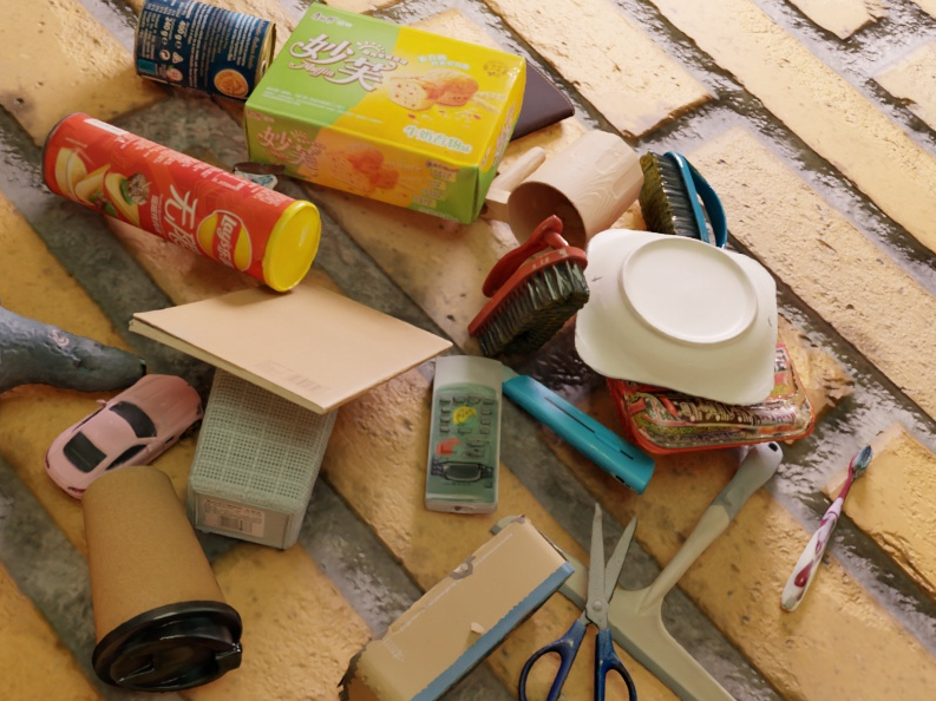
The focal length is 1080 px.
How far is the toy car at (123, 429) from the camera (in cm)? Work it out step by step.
Opposite edges: (53, 483), (193, 388)
Real span across the view ≈ 12.1 cm
Span in pixels = √((193 - 53)² + (483 - 388)²) = 169 px
Depth = focal length × real span / span in pixels = 1080 × 12.1 / 169 = 77.3 cm
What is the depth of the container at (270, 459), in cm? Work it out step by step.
Opposite edges: (273, 394), (228, 537)
Real span across the view ≈ 10.5 cm
Span in pixels = √((273 - 228)² + (537 - 394)²) = 150 px
Depth = focal length × real span / span in pixels = 1080 × 10.5 / 150 = 75.6 cm
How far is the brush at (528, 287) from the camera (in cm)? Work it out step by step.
Opposite edges: (480, 350), (584, 251)
Real span across the view ≈ 11.3 cm
Span in pixels = √((584 - 480)² + (350 - 251)²) = 144 px
Depth = focal length × real span / span in pixels = 1080 × 11.3 / 144 = 84.8 cm
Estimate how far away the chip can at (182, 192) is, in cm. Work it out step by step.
Opposite edges: (43, 149), (315, 255)
Real span across the view ≈ 22.7 cm
Span in pixels = √((315 - 43)² + (255 - 149)²) = 292 px
Depth = focal length × real span / span in pixels = 1080 × 22.7 / 292 = 84.0 cm
